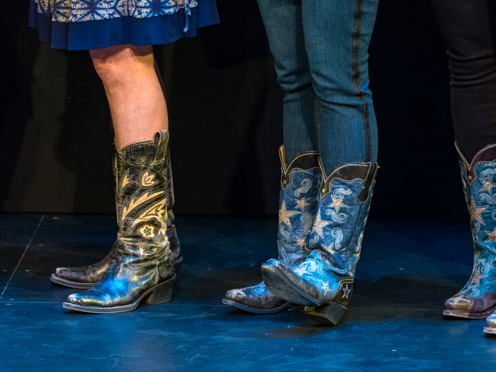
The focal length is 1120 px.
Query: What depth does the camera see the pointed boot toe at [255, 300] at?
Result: Approximately 223.3 cm.
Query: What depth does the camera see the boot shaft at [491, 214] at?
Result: Approximately 224.1 cm.
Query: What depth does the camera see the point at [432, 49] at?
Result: Approximately 290.8 cm.
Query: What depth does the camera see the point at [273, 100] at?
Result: Approximately 295.8 cm.
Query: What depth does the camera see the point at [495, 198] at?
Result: Approximately 223.0 cm.
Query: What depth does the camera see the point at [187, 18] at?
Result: Approximately 224.2 cm.
